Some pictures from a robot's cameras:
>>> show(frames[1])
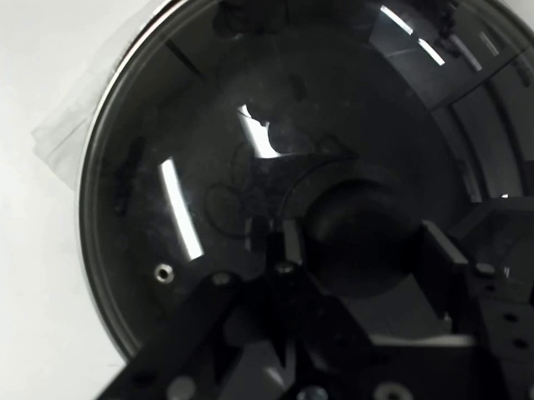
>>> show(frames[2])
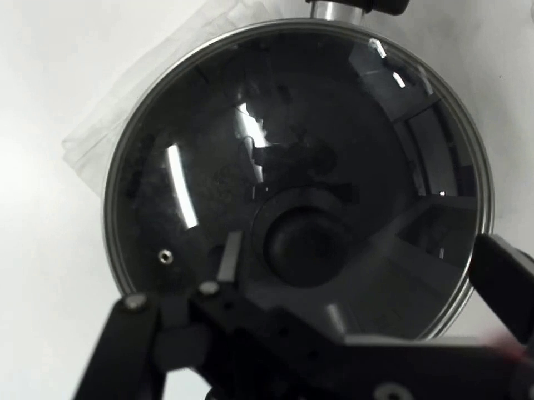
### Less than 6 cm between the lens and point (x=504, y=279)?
No

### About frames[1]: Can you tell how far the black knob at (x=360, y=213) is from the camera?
15.4 cm

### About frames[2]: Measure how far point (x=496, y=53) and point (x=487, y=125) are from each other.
6.1 cm

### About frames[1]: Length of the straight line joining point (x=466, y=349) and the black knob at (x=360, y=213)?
6.8 cm

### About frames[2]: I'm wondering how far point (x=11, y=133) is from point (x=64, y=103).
5.5 cm

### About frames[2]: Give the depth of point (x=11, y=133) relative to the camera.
36.7 cm

